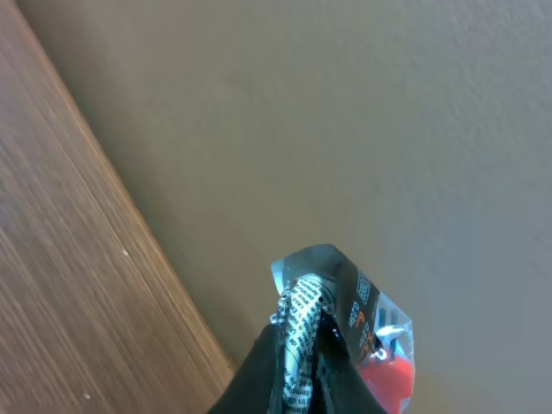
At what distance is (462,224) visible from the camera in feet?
0.717

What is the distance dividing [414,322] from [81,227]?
22.1cm

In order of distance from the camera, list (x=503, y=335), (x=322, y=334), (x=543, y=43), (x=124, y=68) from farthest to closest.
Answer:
1. (x=124, y=68)
2. (x=503, y=335)
3. (x=543, y=43)
4. (x=322, y=334)

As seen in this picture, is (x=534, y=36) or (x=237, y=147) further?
(x=237, y=147)

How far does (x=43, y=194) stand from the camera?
23.1cm

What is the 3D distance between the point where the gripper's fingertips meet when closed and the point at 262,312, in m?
0.187

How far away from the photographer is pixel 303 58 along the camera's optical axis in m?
0.241

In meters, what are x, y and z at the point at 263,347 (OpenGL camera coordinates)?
(-0.002, -0.030, -0.079)

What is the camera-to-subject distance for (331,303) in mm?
88

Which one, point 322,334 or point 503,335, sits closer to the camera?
point 322,334

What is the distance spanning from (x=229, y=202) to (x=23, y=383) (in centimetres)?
15.2

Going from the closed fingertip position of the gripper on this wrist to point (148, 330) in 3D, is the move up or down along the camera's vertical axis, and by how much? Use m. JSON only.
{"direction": "down", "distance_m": 0.044}

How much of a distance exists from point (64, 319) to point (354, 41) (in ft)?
0.749

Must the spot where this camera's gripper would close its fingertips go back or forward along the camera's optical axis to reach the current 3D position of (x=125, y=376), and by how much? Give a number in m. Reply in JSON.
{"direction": "forward", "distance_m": 0.117}

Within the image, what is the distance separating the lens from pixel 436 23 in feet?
0.689

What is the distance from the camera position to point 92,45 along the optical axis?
0.296 metres

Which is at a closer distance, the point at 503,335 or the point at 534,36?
the point at 534,36

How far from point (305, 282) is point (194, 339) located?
203mm

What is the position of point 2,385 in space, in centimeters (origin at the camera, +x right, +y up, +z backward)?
(-11.6, -7.6, -16.6)

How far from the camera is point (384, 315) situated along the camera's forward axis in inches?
4.21

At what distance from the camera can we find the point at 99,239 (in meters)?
0.247

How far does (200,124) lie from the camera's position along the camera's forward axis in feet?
0.899

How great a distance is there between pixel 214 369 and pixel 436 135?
0.711 ft

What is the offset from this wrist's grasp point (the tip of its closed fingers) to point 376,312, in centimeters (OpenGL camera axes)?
(2.3, 0.5, -1.0)

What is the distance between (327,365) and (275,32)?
22.8 centimetres

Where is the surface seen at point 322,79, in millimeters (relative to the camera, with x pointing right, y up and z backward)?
(30, 82, -238)

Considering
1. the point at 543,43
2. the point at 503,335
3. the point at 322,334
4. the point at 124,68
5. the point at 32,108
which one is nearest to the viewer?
the point at 322,334
